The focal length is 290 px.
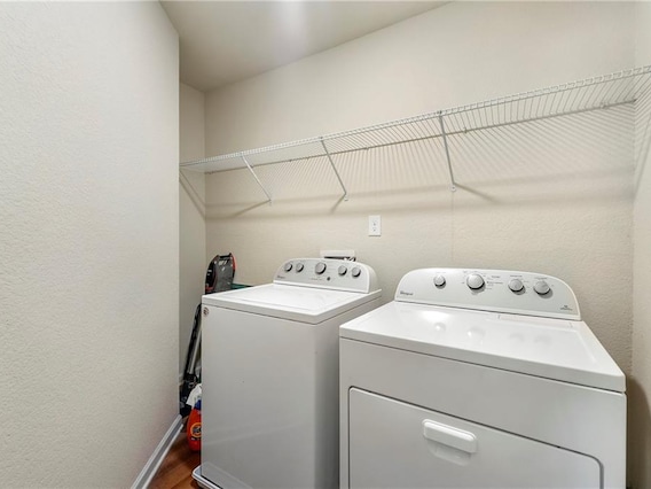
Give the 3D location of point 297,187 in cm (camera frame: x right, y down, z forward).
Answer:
(-20, -41, 208)

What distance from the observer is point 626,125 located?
1.17 metres

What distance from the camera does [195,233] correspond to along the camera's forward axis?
2511mm

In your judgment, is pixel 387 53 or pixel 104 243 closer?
pixel 104 243

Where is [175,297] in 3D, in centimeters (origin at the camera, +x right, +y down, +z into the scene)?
(-92, 33, 182)

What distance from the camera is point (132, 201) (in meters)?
1.40

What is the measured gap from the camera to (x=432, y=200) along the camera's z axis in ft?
5.15

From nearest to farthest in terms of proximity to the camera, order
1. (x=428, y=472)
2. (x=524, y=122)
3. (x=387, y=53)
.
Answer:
1. (x=428, y=472)
2. (x=524, y=122)
3. (x=387, y=53)

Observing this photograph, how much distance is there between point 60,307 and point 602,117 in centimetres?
224

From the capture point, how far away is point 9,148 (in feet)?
2.70

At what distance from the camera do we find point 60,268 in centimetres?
99

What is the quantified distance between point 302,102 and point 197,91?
1.12 m

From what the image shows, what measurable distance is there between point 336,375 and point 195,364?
158cm

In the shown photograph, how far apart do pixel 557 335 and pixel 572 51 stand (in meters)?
1.27

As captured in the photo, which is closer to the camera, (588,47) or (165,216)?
(588,47)

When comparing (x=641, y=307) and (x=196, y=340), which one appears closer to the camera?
(x=641, y=307)

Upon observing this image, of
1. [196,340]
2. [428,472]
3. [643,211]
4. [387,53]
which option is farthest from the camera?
[196,340]

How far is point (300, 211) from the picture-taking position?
205 cm

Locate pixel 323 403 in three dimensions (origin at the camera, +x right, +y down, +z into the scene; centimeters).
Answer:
(0, 60, 108)

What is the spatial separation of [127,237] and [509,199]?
1831 millimetres

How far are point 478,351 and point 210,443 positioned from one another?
4.42 ft

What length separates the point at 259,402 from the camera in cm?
120

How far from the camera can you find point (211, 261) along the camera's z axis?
7.93 ft
